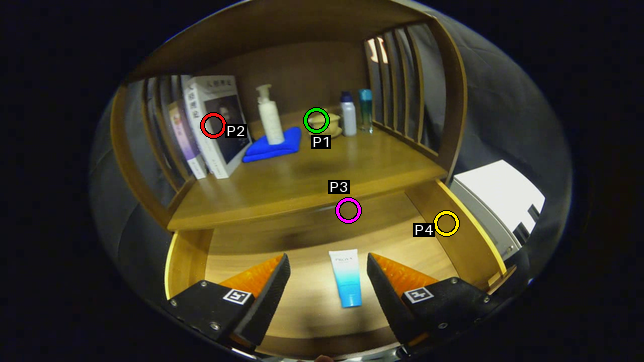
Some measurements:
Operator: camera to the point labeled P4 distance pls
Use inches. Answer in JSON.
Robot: {"result_in": 8.7}
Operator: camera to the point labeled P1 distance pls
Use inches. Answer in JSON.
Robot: {"result_in": 14.1}
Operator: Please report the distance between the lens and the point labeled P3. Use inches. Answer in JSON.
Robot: {"result_in": 12.8}
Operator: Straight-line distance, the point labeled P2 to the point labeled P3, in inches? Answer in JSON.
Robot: {"result_in": 13.4}
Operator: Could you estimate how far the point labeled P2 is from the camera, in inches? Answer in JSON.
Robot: {"result_in": 9.7}
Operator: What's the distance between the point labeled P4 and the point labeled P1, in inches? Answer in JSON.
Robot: {"result_in": 14.4}
